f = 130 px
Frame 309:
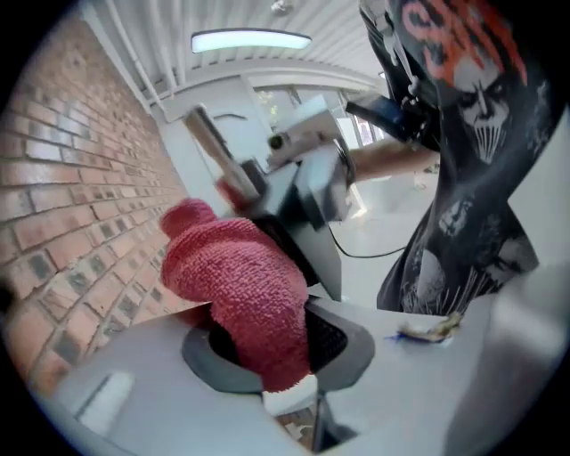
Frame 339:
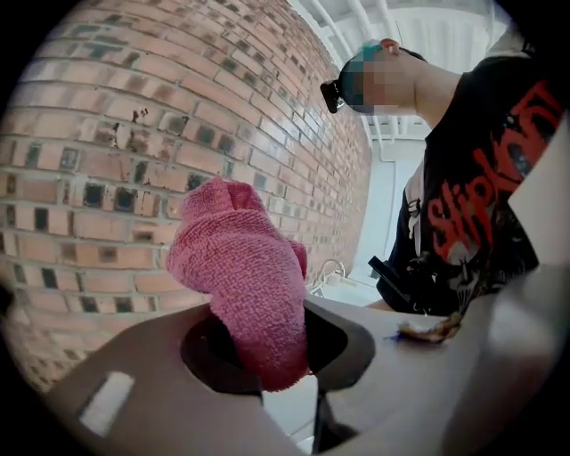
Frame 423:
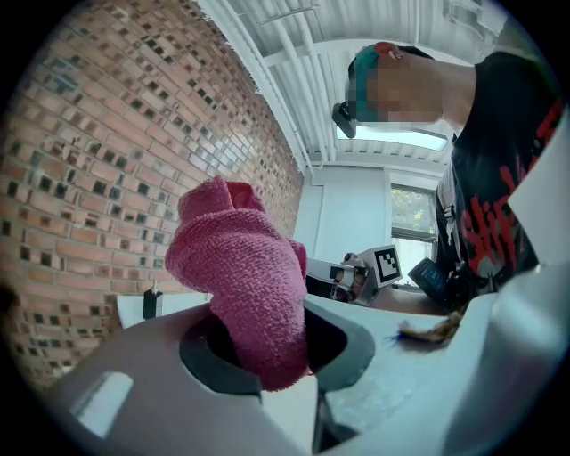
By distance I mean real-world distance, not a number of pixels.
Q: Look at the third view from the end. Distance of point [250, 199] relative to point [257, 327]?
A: 8.0 cm
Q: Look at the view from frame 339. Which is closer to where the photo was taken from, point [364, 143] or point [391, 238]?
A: point [364, 143]
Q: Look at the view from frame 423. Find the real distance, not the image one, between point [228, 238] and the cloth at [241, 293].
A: 3.2 cm
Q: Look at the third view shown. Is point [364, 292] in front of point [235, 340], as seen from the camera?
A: no
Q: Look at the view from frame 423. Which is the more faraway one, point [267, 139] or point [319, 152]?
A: point [319, 152]
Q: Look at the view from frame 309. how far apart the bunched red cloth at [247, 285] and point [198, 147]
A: 204.7 cm
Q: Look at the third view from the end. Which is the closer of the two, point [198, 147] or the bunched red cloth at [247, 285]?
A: the bunched red cloth at [247, 285]
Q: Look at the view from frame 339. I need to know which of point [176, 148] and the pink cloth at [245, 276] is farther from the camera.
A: point [176, 148]
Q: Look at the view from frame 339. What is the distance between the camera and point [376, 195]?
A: 175.5 cm
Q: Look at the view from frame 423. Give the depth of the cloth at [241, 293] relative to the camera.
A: 6.5 cm
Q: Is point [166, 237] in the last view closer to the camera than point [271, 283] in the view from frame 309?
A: no
